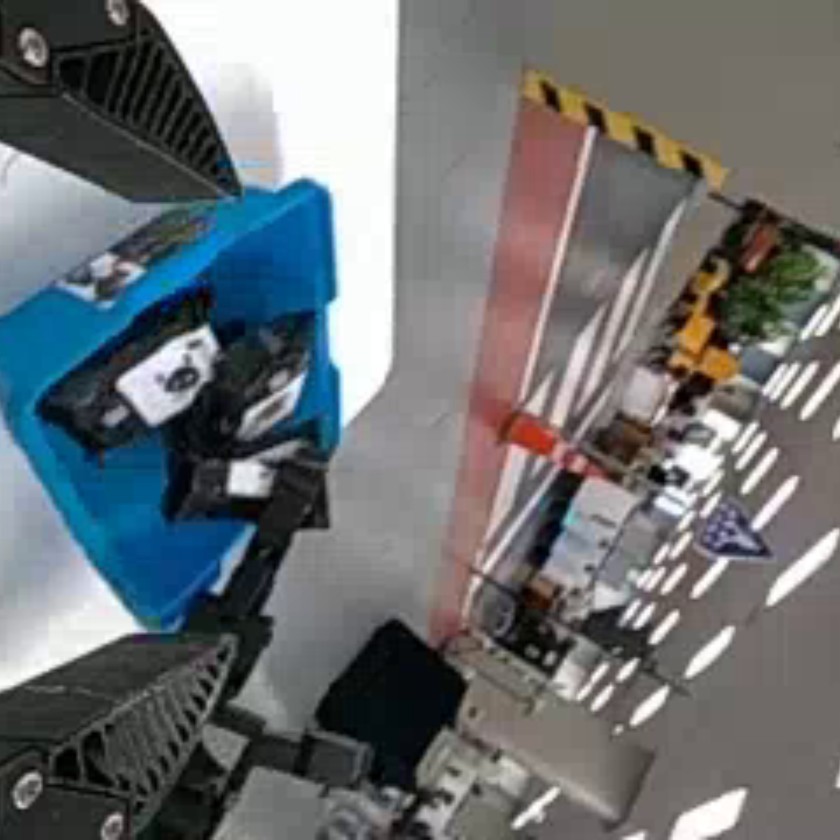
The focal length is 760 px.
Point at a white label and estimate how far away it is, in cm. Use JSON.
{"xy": [162, 383], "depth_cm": 48.2}
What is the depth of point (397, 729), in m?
4.54
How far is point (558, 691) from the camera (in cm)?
776.6
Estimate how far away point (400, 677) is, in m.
4.67
